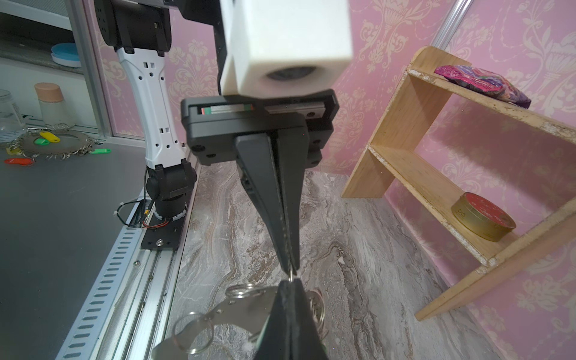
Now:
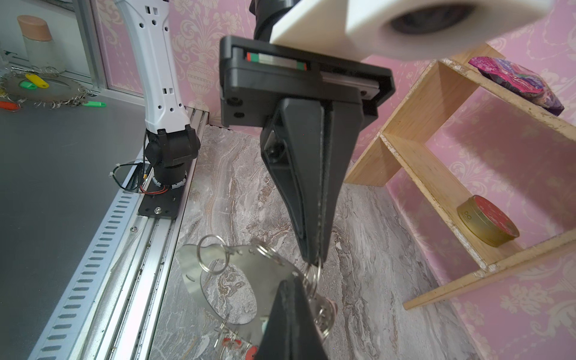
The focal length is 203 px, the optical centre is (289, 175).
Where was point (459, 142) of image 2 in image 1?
[446, 145]
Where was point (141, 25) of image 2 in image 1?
[140, 78]
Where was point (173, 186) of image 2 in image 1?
[174, 218]
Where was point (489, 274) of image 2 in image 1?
[490, 269]
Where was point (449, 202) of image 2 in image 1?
[442, 202]
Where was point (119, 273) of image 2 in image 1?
[123, 307]
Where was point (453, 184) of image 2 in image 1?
[445, 186]
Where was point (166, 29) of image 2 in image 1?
[162, 78]
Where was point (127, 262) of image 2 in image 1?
[131, 296]
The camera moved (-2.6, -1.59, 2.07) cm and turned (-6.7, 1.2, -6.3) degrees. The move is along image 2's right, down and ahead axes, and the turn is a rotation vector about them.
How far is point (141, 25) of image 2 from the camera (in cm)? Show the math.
Match in image 1: (140, 78)
Lens distortion: small, but non-square pixels can throw off triangulation
Depth by eye ≈ 29.7 cm
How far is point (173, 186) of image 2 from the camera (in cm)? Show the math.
Match in image 1: (174, 218)
Lens distortion: small
Without the rotation = (174, 218) rotated by (6.7, -1.2, 6.3) degrees = (167, 181)
Parallax in x = 167 − 173 = -6 px, too small to triangulate
Depth by eye ≈ 45.8 cm
